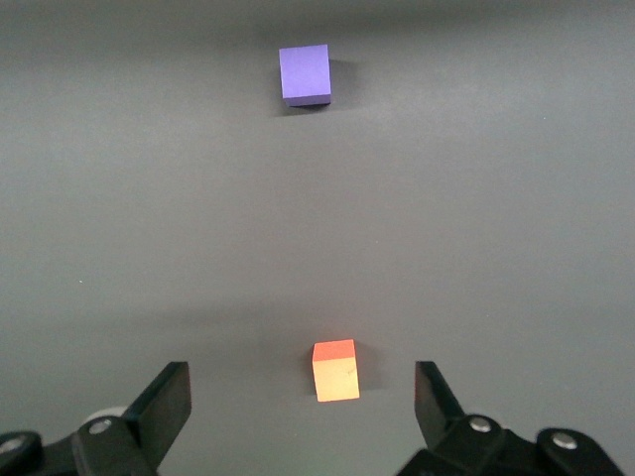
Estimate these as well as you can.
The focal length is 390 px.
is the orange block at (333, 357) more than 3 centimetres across yep
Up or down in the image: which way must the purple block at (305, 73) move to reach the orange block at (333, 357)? down
